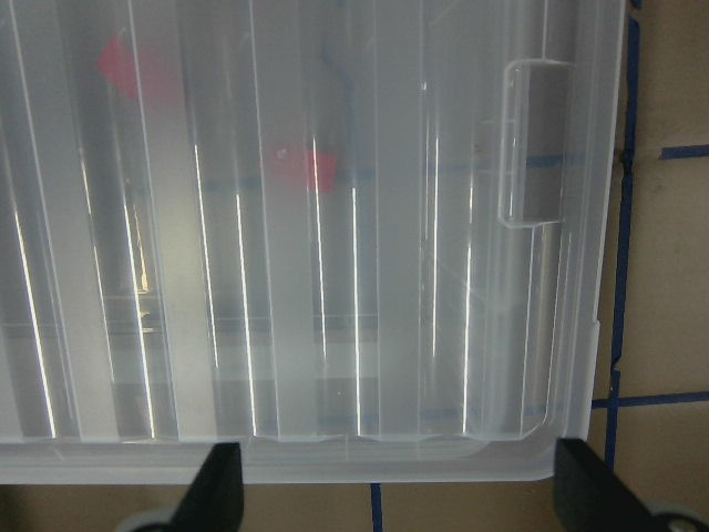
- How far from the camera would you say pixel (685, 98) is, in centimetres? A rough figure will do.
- It's about 44 cm away.
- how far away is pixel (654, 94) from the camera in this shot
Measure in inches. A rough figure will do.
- About 17 in from the camera.
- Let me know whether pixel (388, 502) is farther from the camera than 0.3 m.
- yes
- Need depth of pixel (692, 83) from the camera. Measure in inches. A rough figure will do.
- Estimated at 17 in.
